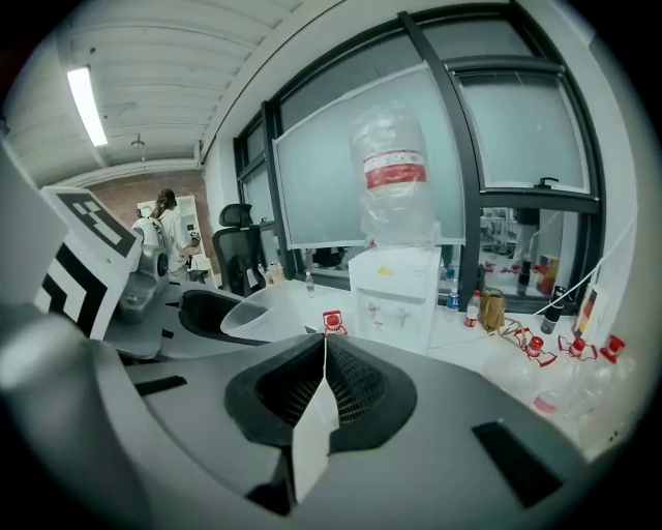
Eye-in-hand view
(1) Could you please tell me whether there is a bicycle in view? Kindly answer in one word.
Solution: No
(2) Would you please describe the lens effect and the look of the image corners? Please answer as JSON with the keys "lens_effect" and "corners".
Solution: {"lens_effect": "wide-angle fisheye distortion", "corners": "dark"}
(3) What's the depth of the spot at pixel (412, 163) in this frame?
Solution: 0.39 m
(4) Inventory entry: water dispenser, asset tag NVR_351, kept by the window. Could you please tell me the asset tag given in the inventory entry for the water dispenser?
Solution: NVR_351
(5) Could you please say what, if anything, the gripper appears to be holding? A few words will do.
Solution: Nothing that can be seen
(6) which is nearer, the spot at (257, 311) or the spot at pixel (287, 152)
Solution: the spot at (257, 311)
